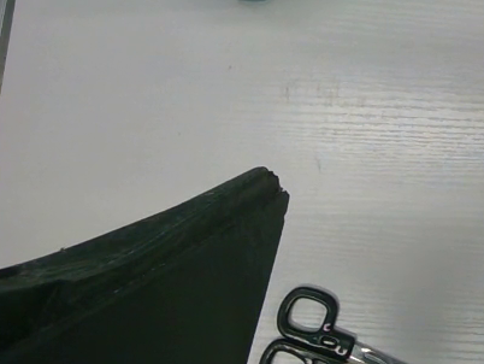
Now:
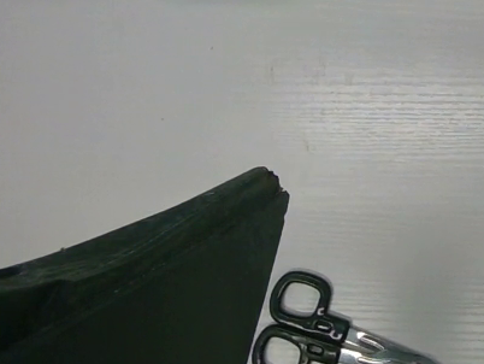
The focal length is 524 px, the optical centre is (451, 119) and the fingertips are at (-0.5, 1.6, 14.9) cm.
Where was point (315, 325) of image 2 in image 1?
[321, 341]
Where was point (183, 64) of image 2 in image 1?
[201, 82]
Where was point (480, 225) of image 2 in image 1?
out of view
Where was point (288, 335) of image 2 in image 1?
[294, 350]
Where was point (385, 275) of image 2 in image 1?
[390, 293]
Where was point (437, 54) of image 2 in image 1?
[447, 80]
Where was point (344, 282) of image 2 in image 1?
[351, 298]
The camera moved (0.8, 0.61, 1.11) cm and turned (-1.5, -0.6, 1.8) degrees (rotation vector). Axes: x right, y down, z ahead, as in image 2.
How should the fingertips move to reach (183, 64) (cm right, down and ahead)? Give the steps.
Match in image 1: (201, 82)
Lens distortion: small
With the camera's turn undone = (201, 82) rotated by (1.5, 0.6, -1.8) degrees = (206, 76)
Parallax in x = 206 - 183 = 23 px
Pixels from centre = 206 - 451 = -245 px
Depth = (focal length * move right - pixels from centre * move ahead) / parallax = (524 * 0.8 - (-245) * 1.11) / 23 = (419.2 - (-271.95)) / 23 = 691.15 / 23 = 30.1 cm
Right of the camera: about -15.6 cm
Down from the camera: about -3.2 cm
Offset = (right, down, depth) - fingertips = (-15.6, -3.2, 30.1) - (-0.5, 1.6, 14.9) = (-15.1, -4.8, 15.2) cm
Between the fingers? no
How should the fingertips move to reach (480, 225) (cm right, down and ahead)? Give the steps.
Match in image 1: out of view, so can't triangulate
Depth by eye: about 30.2 cm
Right of the camera = (x - centre x) * depth / focal length = (480 - 451) * 30.2 / 524 = 1.7 cm
Down from the camera = (y - centre y) * depth / focal length = (225 - 119) * 30.2 / 524 = 6.1 cm
Offset = (right, down, depth) - fingertips = (1.7, 6.1, 30.2) - (-0.5, 1.6, 14.9) = (2.2, 4.5, 15.3) cm
Between the fingers? no
